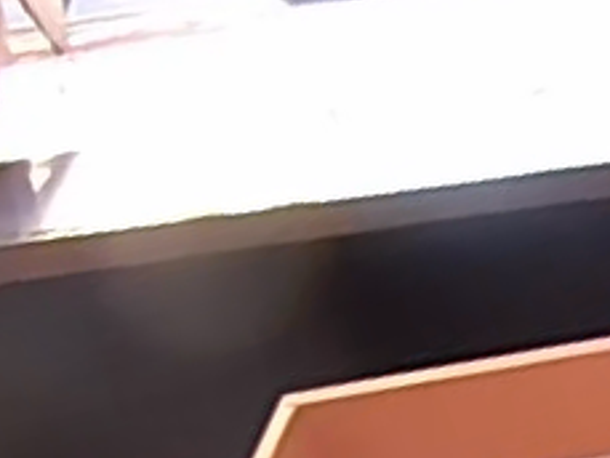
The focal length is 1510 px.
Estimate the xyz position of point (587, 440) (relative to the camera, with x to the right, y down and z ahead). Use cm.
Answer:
(13.7, 10.3, 72.0)

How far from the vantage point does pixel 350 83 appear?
94.95 inches

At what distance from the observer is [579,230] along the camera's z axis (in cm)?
128.7

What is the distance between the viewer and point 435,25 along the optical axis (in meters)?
2.486

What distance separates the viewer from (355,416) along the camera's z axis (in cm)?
74.8

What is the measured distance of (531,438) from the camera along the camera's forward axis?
730 mm

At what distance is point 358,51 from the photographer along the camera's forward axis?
2.424 metres

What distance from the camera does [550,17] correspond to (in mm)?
2526

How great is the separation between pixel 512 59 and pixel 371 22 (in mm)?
256

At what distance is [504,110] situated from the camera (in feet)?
8.276

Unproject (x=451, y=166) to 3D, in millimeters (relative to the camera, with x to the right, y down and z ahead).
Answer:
(241, -102, 2471)

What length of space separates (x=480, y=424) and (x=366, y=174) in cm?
170.1

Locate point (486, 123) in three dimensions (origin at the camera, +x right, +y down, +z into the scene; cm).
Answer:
(30.3, -17.4, 251.1)

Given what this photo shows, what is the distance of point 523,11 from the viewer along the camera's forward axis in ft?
8.240
